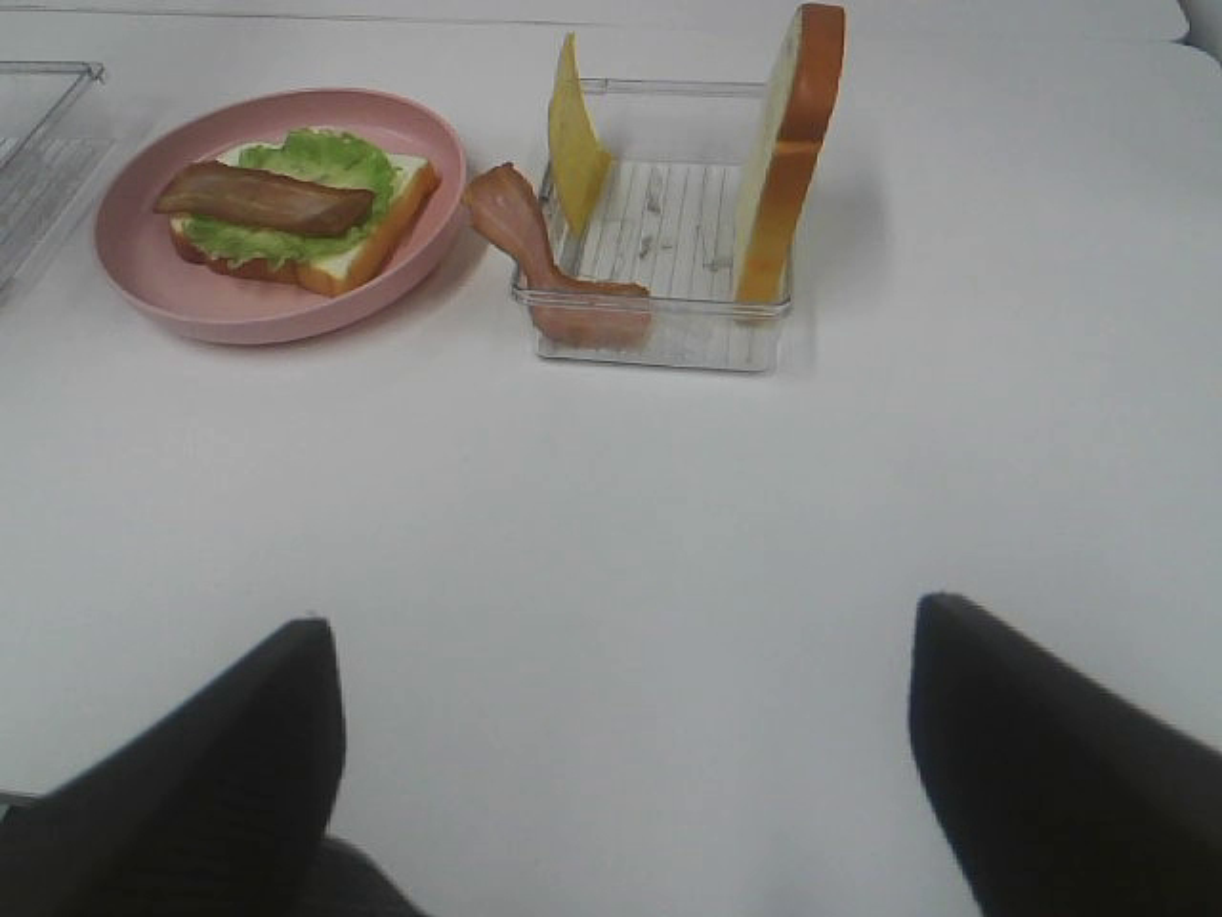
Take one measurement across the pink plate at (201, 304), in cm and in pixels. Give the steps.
Physical size ≈ 19.8 cm
Opposite edges: (101, 263), (464, 172)
Apparent size = √((464 - 101)² + (263 - 172)²) = 374 px
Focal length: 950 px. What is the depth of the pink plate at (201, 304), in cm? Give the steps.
Distance = focal length × physical size / apparent size = 950 × 19.8 / 374 = 50.3 cm
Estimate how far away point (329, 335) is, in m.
0.500
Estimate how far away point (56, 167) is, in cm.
60.5
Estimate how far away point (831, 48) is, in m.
0.399
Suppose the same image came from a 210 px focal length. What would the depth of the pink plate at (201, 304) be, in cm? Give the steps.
Distance = focal length × physical size / apparent size = 210 × 19.8 / 374 = 11.1 cm
